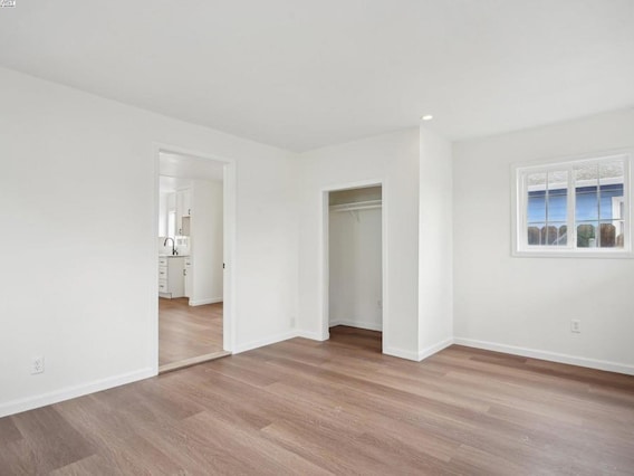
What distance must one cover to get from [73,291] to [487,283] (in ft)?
13.8

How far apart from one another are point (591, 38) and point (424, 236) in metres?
2.27

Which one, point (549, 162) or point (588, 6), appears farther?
point (549, 162)

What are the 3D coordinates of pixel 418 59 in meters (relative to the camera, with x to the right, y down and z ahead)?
(0.71, -1.25, 2.59)

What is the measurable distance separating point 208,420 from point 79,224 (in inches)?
75.1

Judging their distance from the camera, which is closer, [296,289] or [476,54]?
[476,54]

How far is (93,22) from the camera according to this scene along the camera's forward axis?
2232mm

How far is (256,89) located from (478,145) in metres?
2.79

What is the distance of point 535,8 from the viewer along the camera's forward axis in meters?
2.01

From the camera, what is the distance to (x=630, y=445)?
2.27m

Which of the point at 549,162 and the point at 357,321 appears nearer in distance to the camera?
the point at 549,162

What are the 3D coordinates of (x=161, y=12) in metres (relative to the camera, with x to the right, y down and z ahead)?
(-0.87, -1.26, 2.13)

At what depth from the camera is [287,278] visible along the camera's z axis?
16.6 feet

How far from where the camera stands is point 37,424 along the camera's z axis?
265 centimetres

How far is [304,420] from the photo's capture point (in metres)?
2.67

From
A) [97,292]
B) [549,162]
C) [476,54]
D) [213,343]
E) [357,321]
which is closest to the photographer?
[476,54]

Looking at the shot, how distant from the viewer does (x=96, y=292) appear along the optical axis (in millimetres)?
3242

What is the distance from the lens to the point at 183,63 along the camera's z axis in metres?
2.70

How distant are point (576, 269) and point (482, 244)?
3.23ft

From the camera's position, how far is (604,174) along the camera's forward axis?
3711 mm

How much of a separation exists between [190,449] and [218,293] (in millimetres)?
5908

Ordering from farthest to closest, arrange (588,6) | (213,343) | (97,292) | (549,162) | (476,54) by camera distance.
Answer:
(213,343) → (549,162) → (97,292) → (476,54) → (588,6)

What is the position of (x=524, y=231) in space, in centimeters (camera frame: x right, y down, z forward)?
(240, -7, 421)
